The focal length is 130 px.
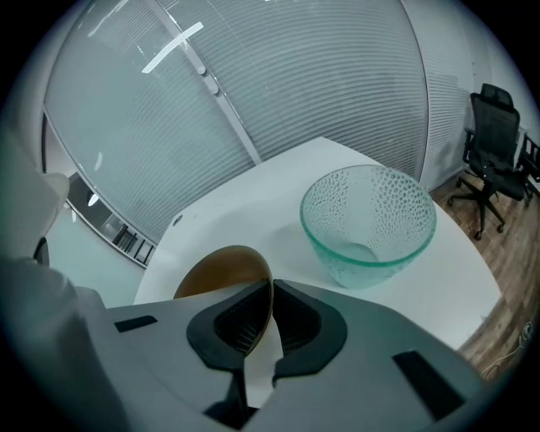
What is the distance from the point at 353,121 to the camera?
45.2cm

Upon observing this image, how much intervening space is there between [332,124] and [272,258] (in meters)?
0.62

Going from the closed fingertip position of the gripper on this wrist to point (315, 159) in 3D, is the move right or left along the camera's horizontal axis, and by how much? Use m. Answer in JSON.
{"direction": "right", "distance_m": 0.121}

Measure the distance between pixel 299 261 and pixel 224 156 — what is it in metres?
0.57

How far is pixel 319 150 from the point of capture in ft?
1.06

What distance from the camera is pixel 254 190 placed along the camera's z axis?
33.6 centimetres

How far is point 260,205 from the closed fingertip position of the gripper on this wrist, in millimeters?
181

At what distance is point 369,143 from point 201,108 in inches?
32.30

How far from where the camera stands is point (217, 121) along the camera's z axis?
444 mm

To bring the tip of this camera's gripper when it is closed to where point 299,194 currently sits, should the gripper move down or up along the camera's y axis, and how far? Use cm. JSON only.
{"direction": "up", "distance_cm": 9.2}

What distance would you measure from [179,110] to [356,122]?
0.80m

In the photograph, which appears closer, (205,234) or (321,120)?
(205,234)

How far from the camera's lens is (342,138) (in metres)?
0.51

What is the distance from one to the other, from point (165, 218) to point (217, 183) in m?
0.51

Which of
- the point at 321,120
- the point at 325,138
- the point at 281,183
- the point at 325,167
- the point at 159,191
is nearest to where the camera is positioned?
the point at 325,167

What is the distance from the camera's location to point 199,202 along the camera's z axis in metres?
0.52

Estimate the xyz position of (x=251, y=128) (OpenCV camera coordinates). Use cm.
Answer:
(-7.6, -36.4, 47.3)

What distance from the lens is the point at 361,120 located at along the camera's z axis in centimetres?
44.4

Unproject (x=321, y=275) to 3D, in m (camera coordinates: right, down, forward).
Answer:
(0.056, 0.066, 0.125)

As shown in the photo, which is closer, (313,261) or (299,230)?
(313,261)

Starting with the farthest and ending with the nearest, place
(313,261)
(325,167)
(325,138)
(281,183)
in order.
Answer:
(325,138)
(281,183)
(325,167)
(313,261)

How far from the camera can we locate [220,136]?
0.48 meters

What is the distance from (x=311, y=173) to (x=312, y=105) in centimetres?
40.8

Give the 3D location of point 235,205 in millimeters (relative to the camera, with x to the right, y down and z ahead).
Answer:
(-90, -25, 330)

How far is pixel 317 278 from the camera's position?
4.93 inches

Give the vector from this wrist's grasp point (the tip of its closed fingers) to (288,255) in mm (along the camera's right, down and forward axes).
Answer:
(32, 0, 56)

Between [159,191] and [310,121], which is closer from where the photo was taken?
[310,121]
